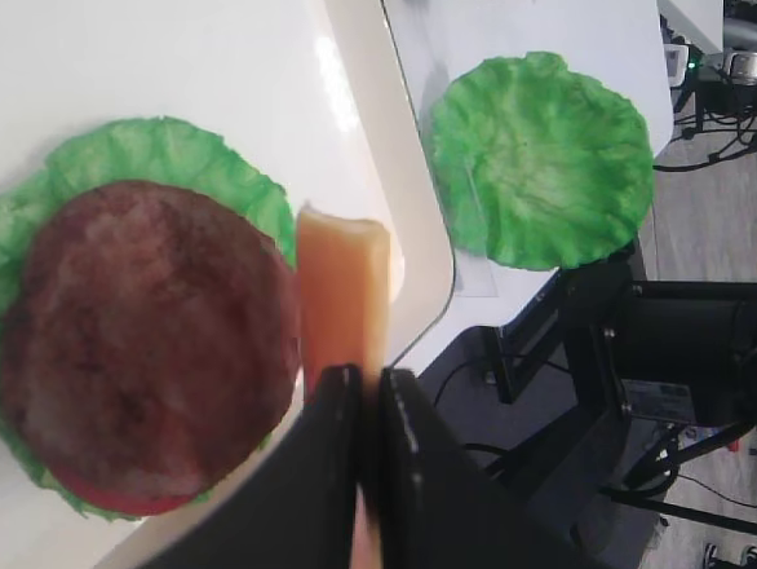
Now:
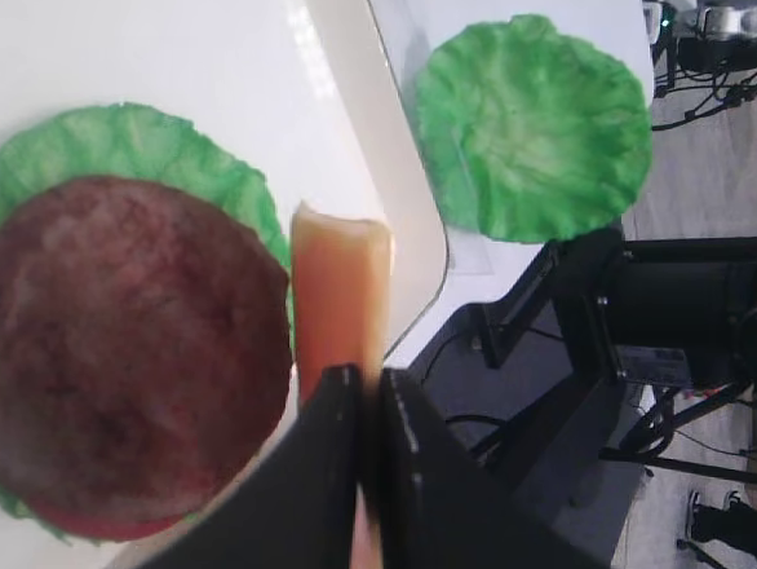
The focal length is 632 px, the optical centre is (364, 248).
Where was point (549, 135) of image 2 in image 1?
[558, 167]
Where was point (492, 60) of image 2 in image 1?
[506, 93]
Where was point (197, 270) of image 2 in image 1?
[217, 271]
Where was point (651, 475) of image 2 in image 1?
[666, 524]
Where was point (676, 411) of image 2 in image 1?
[680, 448]
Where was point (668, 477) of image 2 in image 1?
[684, 528]
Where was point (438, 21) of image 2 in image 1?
[458, 55]
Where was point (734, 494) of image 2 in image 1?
[752, 550]
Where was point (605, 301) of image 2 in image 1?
[612, 334]
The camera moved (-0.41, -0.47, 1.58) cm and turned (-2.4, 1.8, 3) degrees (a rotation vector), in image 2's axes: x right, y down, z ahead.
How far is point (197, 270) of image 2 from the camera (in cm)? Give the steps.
In image 1: (217, 271)
Lens distortion: small
With the camera's turn undone = (217, 271) rotated by (2.4, -1.8, -3) degrees = (197, 253)
Shift in y = 253 − 270 = -17 px
Pixels from centre = 253 − 248 = 5 px
Depth = (focal length × move down − pixels from centre × move ahead) / shift = (632 × (-0.47) − 5 × 1.58) / (-17) = (-297.04 − 7.9) / (-17) = -304.94 / (-17) = 17.9 cm
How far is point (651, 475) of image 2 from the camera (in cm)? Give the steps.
In image 1: (666, 524)
Lens distortion: small
With the camera's turn undone = (666, 524) rotated by (2.4, -1.8, -3) degrees = (650, 474)
Shift in x = 650 − 651 = -1 px, too small to triangulate
Depth ≈ 282.7 cm
